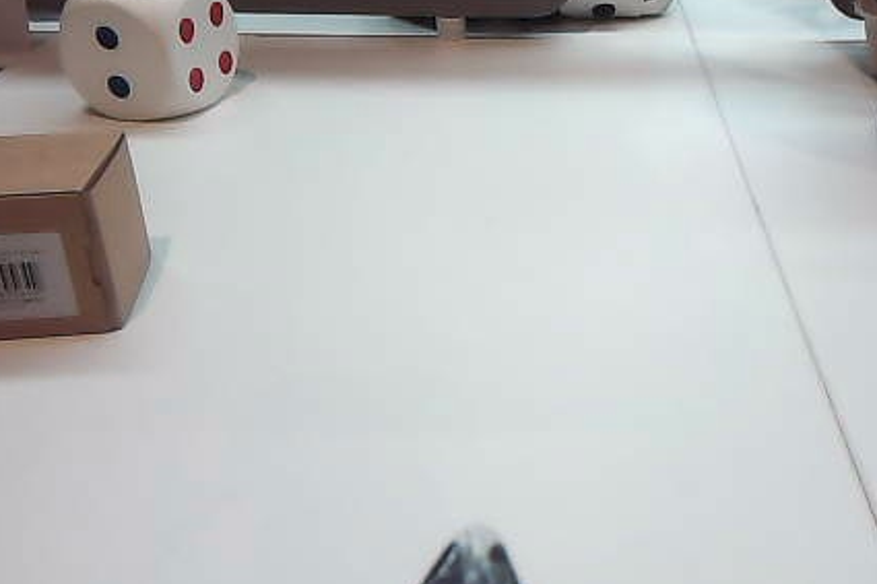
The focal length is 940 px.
How far forward until the jaws are level with the rectangular box @ (17, 230)? (Unit: metres) Leave out the unit.
0.242

What lateral offset separates the rectangular box @ (17, 230) from the gripper's fingertips? (Unit: metres) Leave out the unit. Use signs: + is left.
+0.213

